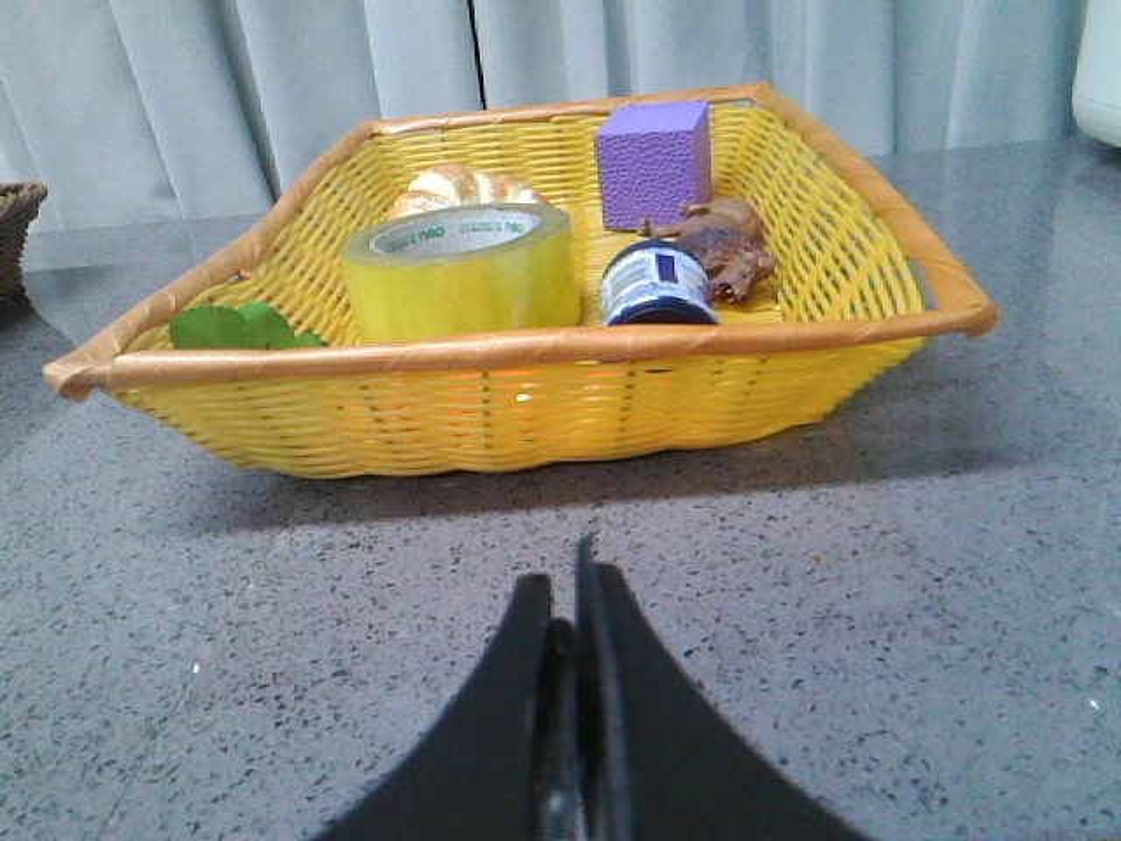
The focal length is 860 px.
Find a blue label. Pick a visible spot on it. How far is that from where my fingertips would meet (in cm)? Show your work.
Where the fingertips would meet: pixel (577, 636), depth ≈ 11.7 cm
Blue label: pixel (657, 288), depth ≈ 31.6 cm
Ahead = object depth − fingertip depth = 31.6 − 11.7 = 19.9 cm
Right of the fingertips ≈ 3.5 cm
Down from the fingertips ≈ -7.3 cm
Straight-line distance = √(ahead² + right² + down²) = √(19.9² + 3.5² + (-7.3)²) = 21.5 cm
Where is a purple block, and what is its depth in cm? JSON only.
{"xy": [654, 162], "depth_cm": 50.7}
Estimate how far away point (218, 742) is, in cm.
21.5
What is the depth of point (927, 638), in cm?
22.0
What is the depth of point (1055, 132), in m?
0.697
